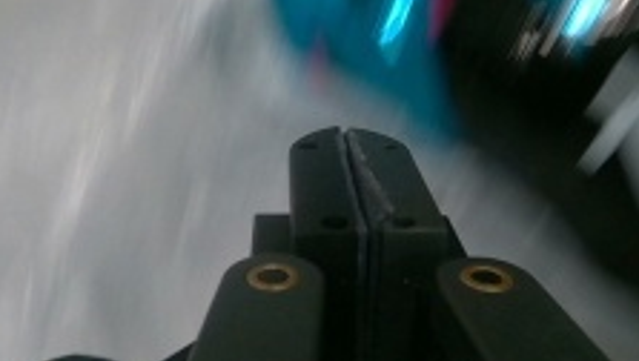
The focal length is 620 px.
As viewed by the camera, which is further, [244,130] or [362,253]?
[244,130]

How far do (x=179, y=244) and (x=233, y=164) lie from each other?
0.089ft

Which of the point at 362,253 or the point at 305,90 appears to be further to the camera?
the point at 305,90

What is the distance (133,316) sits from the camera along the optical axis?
0.517 ft

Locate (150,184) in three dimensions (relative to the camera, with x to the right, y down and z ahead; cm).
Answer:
(-4.7, 0.1, 17.0)

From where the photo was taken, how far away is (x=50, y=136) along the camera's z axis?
0.565ft

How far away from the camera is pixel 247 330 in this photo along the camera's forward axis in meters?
0.069

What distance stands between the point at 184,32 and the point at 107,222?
63mm

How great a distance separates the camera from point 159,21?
0.190m

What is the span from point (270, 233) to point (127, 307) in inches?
3.11

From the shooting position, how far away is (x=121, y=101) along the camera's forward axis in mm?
178

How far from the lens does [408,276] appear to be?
0.085 m

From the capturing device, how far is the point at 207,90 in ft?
0.599

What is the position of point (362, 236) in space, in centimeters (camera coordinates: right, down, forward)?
(0.6, 0.8, 8.8)

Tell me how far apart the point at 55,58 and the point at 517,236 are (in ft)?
0.467

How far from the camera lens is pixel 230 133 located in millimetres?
178

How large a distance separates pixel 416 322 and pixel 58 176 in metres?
0.120

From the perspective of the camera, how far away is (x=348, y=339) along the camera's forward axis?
0.090 m

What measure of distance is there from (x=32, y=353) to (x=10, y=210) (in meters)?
0.039

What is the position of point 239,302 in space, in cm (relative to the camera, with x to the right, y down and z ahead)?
(-1.0, 1.5, 7.4)
